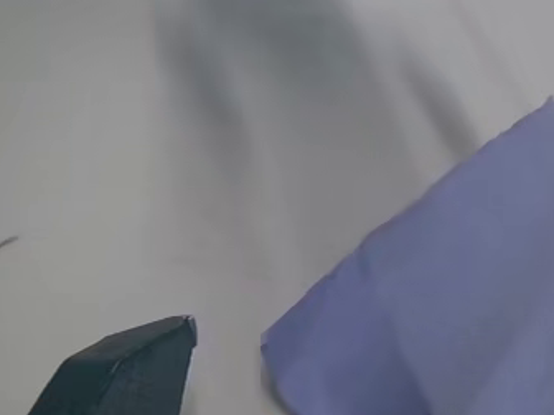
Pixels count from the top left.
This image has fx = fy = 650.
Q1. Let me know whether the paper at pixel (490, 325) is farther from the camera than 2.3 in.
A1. yep

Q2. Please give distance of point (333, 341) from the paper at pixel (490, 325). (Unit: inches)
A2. 1.6 in

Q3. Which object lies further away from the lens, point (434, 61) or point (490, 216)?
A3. point (434, 61)

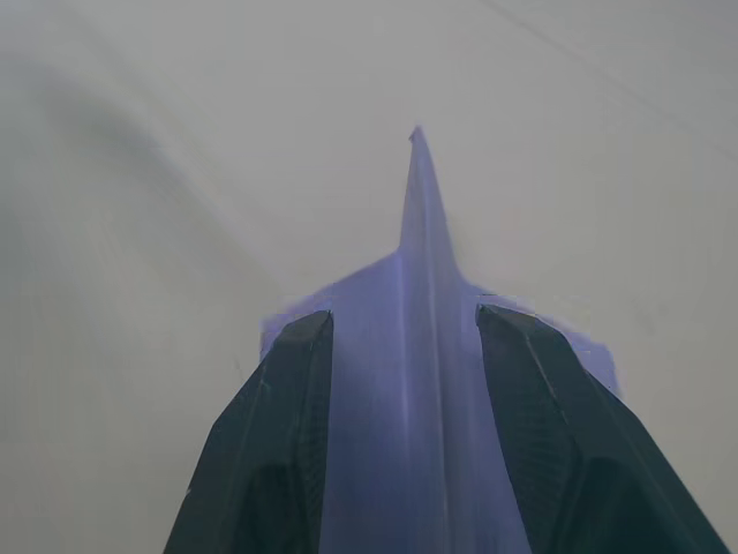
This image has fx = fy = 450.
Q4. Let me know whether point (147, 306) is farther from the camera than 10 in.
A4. nope

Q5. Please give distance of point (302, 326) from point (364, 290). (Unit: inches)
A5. 1.8 in

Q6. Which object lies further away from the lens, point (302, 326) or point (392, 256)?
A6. point (392, 256)

